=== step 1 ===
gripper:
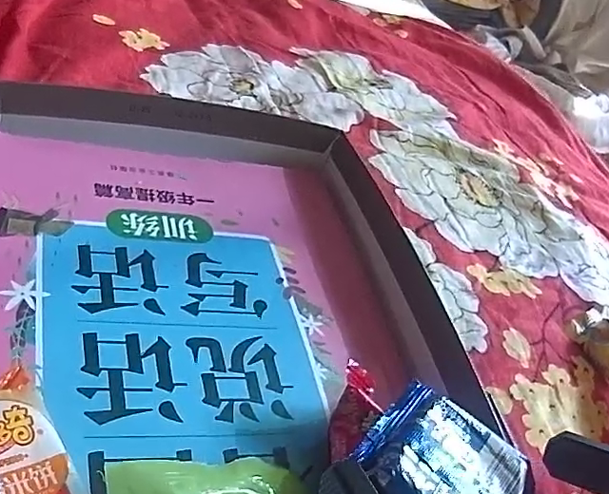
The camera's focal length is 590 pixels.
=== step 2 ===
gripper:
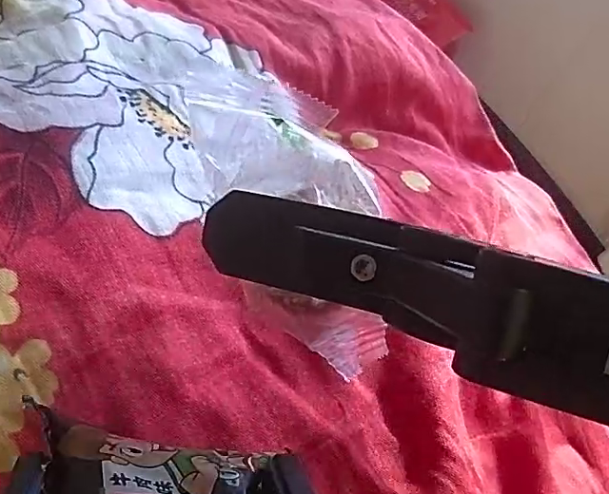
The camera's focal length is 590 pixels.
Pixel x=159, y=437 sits 0.15 m from the camera.
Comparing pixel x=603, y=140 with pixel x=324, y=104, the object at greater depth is pixel x=603, y=140.
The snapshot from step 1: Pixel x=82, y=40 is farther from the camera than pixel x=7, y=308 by 0.17 m.
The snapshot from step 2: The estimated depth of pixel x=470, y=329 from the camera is 0.08 m.
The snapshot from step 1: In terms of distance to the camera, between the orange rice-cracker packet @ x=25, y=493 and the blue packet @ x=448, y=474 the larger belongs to the blue packet.
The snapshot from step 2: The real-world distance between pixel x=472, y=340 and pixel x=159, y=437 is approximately 0.10 m.
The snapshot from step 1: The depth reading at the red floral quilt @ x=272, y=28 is 0.56 m.
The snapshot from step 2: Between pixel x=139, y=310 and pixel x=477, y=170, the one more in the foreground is pixel x=139, y=310.
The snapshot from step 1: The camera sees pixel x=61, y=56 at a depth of 0.35 m.
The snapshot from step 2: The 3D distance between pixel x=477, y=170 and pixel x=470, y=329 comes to 0.27 m.
